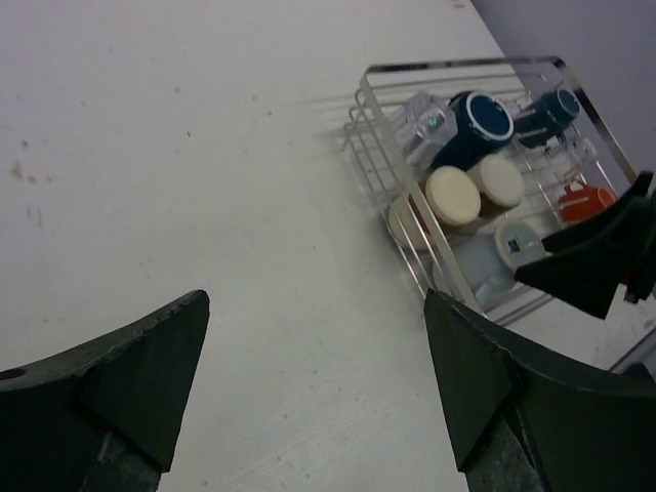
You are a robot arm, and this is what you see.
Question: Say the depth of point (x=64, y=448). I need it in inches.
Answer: 2.9

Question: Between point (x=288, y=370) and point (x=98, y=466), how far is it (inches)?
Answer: 12.5

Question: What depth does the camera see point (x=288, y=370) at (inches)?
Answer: 15.5

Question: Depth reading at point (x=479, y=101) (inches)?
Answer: 19.0

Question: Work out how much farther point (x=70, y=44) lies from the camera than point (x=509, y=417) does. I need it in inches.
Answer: 13.1

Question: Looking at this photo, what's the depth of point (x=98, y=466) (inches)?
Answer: 3.3

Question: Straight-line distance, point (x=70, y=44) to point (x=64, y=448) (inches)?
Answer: 19.4

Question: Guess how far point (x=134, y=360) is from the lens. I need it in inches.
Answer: 3.9

